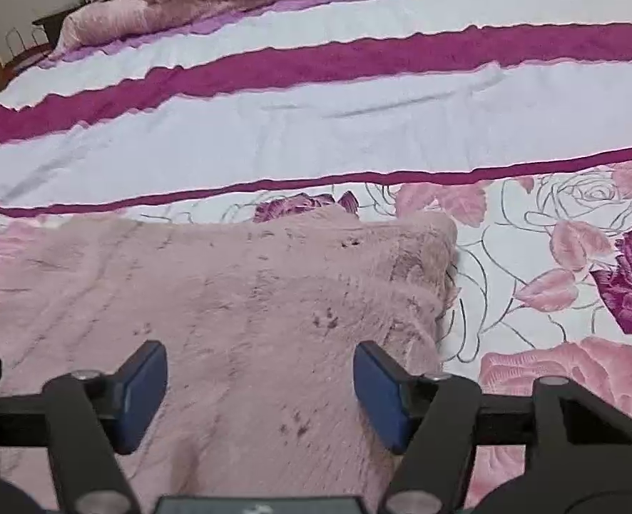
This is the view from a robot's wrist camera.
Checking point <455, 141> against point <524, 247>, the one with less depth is point <524, 247>.
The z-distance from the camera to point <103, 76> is 81.9 centimeters.
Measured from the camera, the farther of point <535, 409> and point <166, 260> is point <166, 260>.
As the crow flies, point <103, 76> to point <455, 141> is 67.6 centimeters.
